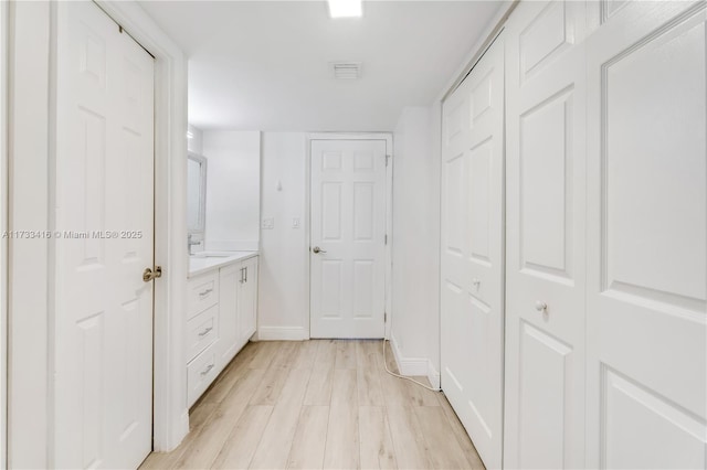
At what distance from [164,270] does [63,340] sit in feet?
1.95

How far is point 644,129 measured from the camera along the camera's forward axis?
28.0 inches

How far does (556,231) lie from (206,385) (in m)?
2.20

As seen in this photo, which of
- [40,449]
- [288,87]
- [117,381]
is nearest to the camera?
[40,449]

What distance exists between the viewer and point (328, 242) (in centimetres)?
329

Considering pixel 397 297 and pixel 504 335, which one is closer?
pixel 504 335

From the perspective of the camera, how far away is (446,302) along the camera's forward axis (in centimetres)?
216

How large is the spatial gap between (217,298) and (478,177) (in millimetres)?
1895

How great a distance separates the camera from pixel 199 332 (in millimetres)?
1998

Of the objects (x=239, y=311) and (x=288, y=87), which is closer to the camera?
(x=288, y=87)

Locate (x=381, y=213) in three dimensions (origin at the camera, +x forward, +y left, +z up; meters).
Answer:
(3.28, -0.29, 0.22)

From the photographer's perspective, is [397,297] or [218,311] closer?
[218,311]

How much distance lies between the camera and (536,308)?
112 cm

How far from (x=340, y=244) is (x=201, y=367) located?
5.56ft

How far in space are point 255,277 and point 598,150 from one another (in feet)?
9.69

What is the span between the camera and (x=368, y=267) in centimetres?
329

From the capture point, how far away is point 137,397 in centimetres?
150

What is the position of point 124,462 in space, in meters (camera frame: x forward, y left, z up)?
(1.41, 1.02, -1.01)

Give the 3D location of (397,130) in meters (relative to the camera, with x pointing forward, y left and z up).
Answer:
(2.96, -0.41, 0.98)

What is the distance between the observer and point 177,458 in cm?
157

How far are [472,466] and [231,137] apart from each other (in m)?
3.27

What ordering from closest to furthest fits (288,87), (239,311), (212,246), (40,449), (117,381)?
1. (40,449)
2. (117,381)
3. (288,87)
4. (239,311)
5. (212,246)

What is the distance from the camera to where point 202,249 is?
127 inches
